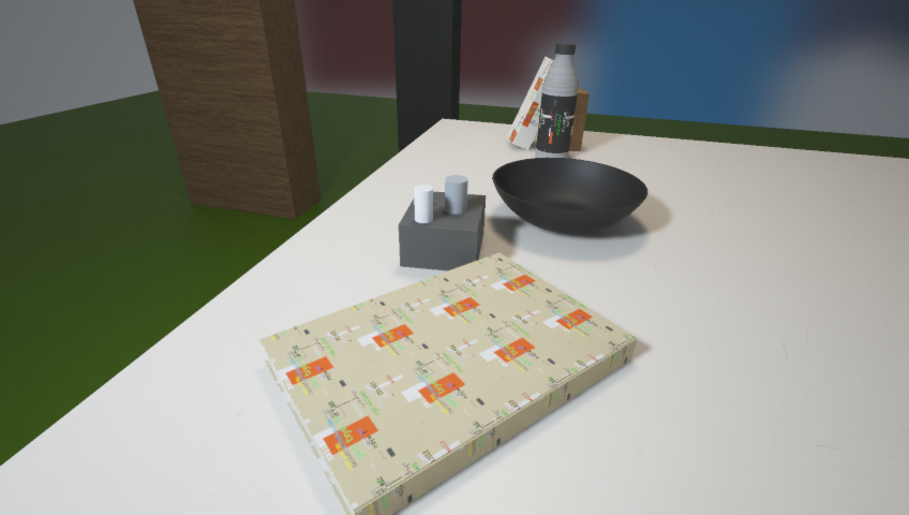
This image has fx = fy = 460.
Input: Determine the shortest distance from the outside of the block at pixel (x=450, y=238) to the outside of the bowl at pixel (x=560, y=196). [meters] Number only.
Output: 0.019
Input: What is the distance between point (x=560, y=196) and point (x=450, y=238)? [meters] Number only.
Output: 0.233
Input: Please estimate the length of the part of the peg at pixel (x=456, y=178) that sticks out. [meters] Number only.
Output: 0.033
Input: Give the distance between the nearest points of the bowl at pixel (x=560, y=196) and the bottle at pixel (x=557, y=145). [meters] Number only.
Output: 0.132
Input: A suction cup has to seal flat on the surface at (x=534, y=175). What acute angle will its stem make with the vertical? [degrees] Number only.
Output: 54
